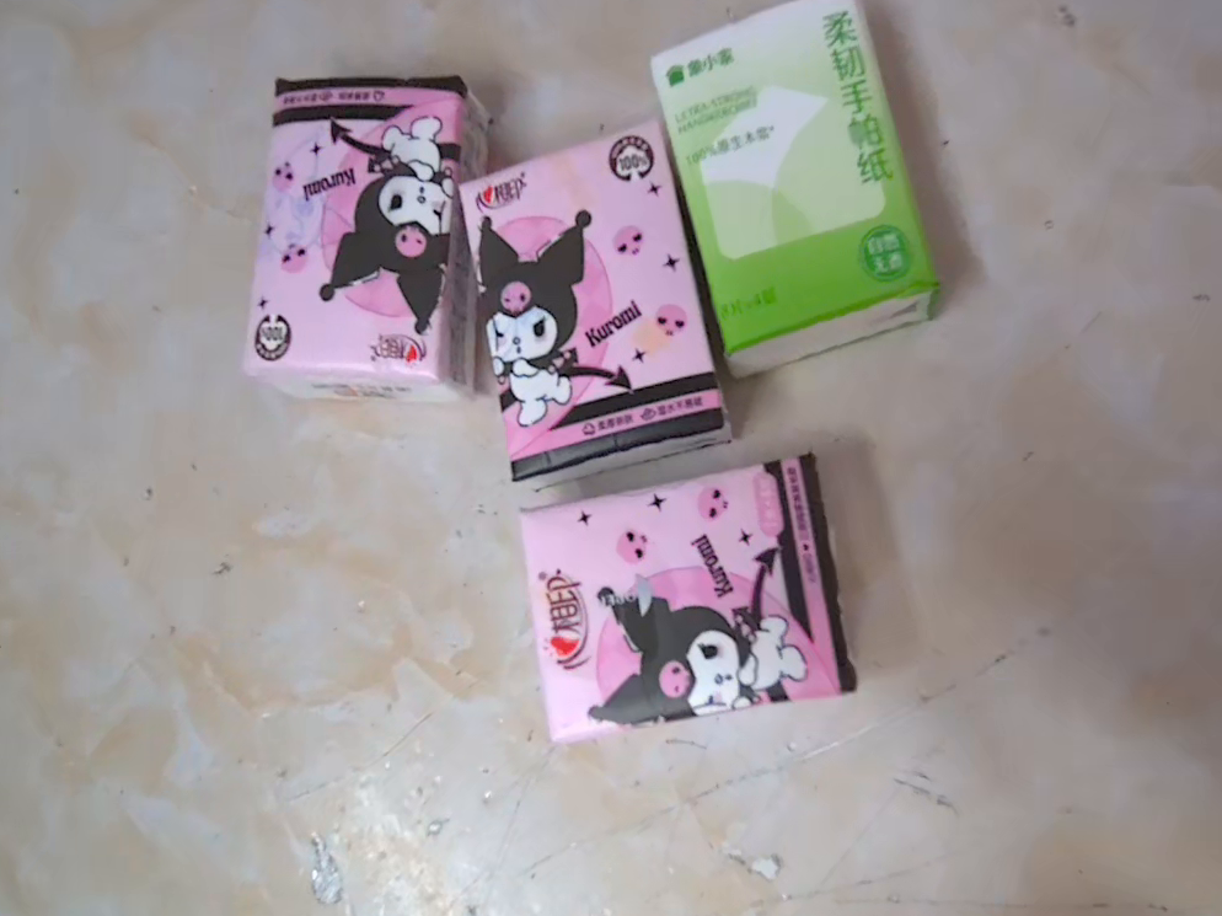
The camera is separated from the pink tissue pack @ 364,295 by 0.211 meters.
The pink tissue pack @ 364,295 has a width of 0.055 meters.
